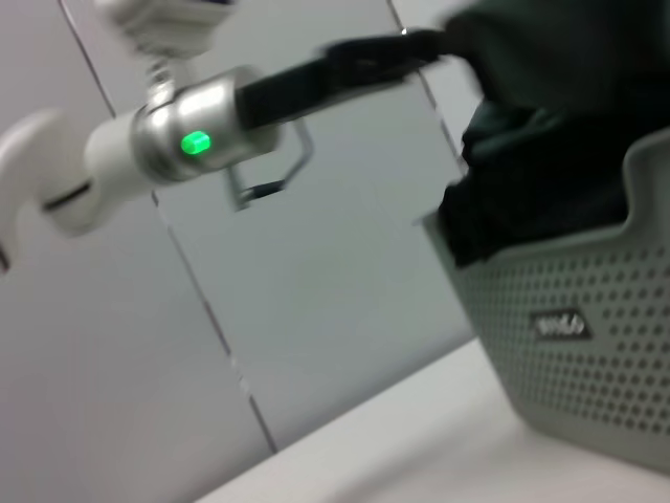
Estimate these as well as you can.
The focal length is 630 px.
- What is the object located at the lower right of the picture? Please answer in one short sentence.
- It is a grey plastic basket with small holes in its side.
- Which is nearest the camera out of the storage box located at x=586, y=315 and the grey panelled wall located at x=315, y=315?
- the storage box
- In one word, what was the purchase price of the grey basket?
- Unknown
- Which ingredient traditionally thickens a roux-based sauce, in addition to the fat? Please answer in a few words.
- Wheat flour
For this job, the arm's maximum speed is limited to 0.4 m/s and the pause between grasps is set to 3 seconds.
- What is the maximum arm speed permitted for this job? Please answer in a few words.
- 0.4 m/s
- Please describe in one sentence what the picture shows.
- A white robotic arm with a glowing green light is seen in front of pale wall panels, near a grey perforated basket containing dark fabric on a white surface.
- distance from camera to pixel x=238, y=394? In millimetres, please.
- 771 mm
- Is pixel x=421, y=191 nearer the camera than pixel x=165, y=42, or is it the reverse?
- pixel x=165, y=42
